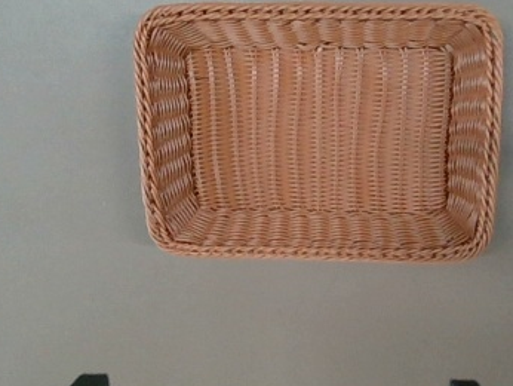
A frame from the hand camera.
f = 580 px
The basket — how long is it? -> Approximately 0.344 m.
Is the basket small enough across to fit a 0.4 m opening? Reply YES or NO. -> YES.
how far away is the basket from the camera in this shot -> Roughly 0.611 m.
